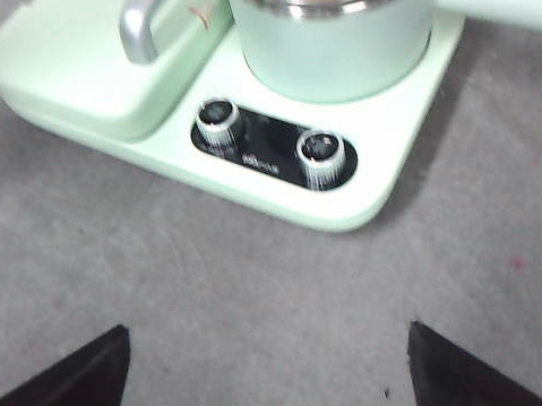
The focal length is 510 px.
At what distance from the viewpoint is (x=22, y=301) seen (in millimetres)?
412

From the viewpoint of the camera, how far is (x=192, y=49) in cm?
41.7

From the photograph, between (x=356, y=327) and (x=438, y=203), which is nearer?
(x=356, y=327)

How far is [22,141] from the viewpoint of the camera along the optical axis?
50.1cm

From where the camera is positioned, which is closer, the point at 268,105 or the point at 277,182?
the point at 277,182

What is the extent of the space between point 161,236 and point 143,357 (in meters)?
0.100

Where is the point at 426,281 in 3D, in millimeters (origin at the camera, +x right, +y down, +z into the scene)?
(113, 57, 373)

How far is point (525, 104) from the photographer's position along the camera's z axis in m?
0.439

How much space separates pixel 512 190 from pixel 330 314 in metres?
0.173

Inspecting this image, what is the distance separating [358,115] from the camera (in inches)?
15.27

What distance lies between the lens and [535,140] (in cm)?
42.0

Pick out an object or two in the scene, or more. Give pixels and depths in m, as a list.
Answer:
- steamer (333,44): 0.346 m

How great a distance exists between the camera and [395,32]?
0.350m

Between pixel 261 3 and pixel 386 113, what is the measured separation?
0.121 metres

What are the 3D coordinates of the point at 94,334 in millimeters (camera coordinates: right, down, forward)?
(-135, 101, 388)

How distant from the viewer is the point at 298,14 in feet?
1.085

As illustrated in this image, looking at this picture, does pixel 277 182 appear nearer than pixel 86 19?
Yes

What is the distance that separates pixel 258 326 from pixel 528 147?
260 mm
